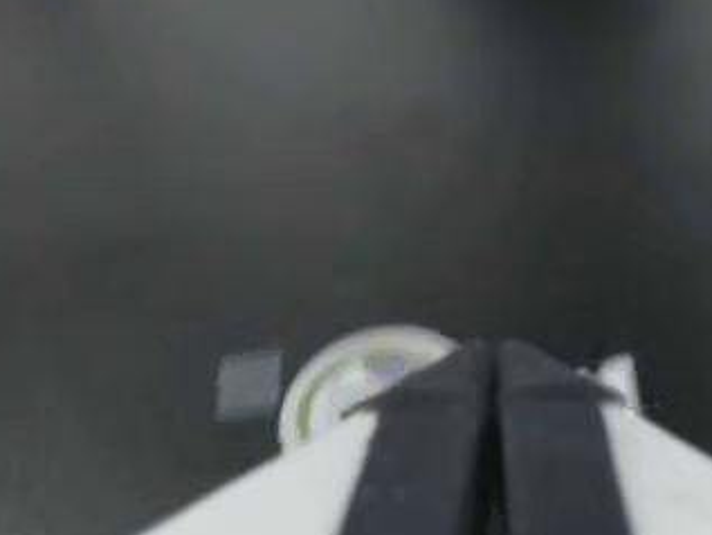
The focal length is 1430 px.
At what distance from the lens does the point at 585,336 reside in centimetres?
40.5

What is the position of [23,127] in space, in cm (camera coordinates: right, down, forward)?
(-12.0, -5.0, 53.8)

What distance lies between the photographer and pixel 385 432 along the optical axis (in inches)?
3.74

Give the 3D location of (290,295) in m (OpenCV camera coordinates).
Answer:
(-0.020, 0.009, 0.442)

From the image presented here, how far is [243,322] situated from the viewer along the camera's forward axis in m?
0.438

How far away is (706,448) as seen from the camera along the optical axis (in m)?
0.367

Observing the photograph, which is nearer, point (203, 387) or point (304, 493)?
point (304, 493)

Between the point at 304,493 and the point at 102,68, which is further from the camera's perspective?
the point at 102,68

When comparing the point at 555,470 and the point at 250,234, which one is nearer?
the point at 555,470

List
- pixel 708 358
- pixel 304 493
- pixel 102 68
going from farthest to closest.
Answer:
pixel 102 68
pixel 708 358
pixel 304 493

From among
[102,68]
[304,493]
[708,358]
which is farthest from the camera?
[102,68]

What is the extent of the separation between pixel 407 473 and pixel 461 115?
16.09 inches

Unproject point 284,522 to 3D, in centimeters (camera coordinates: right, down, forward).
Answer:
(-0.4, 1.4, 8.0)

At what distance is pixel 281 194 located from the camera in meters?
0.478

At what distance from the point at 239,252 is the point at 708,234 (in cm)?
14.7

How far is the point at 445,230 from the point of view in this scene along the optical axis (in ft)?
1.473

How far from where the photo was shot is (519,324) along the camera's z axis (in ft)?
1.356

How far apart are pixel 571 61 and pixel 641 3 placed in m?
0.039

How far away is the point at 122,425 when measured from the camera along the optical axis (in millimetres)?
417

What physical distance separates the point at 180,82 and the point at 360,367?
0.202 m

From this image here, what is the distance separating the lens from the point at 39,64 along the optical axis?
1.856 ft

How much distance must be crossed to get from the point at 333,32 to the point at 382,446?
0.461 m

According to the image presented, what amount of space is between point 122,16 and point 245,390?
0.217 m
